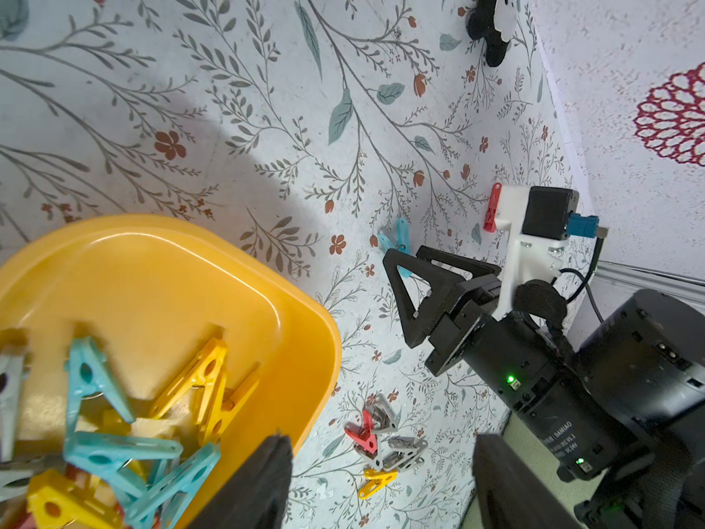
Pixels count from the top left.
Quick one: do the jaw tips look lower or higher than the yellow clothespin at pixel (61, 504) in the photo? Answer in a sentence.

In the photo, the jaw tips appear higher than the yellow clothespin at pixel (61, 504).

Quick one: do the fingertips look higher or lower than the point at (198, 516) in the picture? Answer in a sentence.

In the picture, the fingertips appear higher than the point at (198, 516).

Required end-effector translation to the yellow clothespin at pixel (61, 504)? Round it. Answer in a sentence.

That's 17 cm left, 9 cm down and 3 cm forward.

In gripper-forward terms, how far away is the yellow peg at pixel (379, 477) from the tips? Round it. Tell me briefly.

About 17 cm, forward only.

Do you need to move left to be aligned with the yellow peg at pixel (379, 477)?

yes

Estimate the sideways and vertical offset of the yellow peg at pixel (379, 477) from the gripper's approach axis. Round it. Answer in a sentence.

Aligning the claw with the yellow peg at pixel (379, 477) in the end effector's frame takes 1 cm left and 29 cm down.

